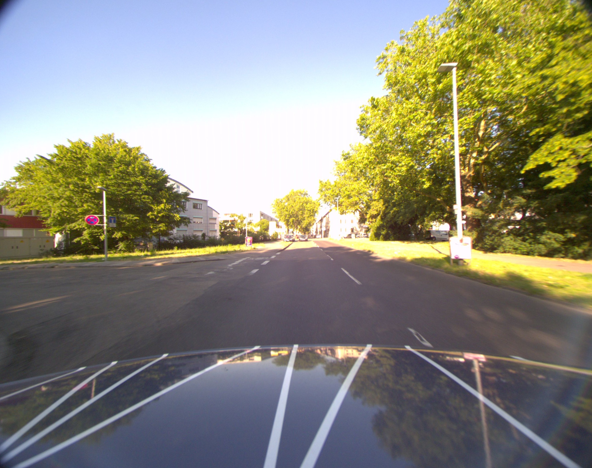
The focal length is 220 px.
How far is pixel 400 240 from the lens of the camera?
1379 inches

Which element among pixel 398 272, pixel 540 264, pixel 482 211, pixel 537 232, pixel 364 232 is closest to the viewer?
pixel 398 272

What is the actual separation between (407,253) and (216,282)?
40.9ft

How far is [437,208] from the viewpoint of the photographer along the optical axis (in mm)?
22455

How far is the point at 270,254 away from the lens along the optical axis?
1823 cm

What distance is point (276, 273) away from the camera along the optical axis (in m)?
9.27

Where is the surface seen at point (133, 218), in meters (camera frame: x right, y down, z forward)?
(-14.00, -1.29, 18.75)

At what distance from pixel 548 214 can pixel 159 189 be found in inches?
1183

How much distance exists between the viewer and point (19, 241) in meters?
17.9

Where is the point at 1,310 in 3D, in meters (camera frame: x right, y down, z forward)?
(-7.54, 1.95, 5.55)

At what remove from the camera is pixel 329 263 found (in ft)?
37.9

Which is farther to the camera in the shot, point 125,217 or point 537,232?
point 125,217

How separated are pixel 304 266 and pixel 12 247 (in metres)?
24.4

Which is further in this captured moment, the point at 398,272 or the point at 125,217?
the point at 125,217

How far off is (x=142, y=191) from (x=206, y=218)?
33.1m

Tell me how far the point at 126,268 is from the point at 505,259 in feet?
65.2

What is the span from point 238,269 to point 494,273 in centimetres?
1012

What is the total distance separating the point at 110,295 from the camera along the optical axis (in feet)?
21.6

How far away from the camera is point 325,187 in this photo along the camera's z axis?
46.8m

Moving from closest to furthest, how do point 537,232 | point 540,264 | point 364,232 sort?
point 540,264, point 537,232, point 364,232

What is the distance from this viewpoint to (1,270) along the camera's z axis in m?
11.7

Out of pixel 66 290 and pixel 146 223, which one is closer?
pixel 66 290

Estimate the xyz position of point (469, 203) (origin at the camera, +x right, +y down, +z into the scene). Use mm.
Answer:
(15473, -2662, 19352)
